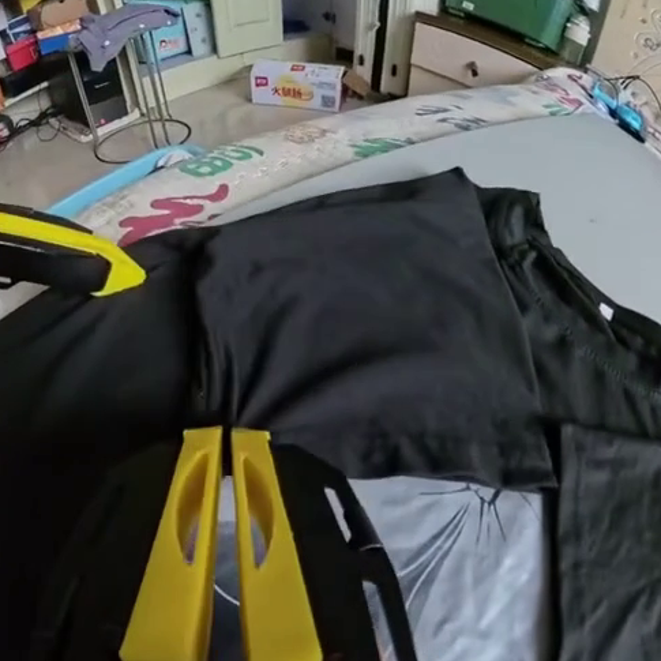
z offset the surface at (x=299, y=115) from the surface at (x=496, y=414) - 1480 mm
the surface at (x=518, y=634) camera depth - 112 mm
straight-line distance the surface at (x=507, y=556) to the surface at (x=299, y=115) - 1856 mm
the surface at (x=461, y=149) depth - 368 mm
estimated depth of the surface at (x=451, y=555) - 130 mm
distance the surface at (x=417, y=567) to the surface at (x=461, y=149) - 372 mm
